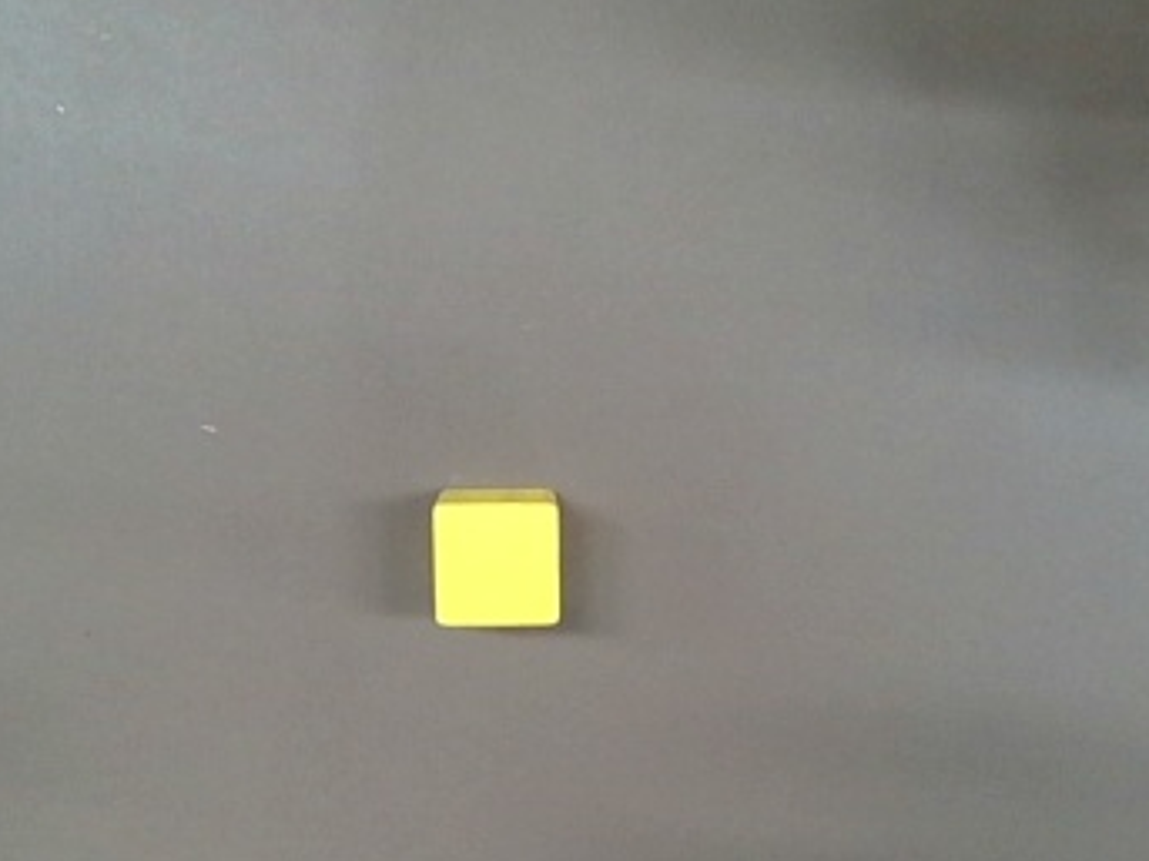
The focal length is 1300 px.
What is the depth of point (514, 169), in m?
0.537
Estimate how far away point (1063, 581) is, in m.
0.559
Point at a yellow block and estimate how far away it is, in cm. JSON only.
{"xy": [500, 534], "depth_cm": 51.6}
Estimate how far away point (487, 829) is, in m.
0.589
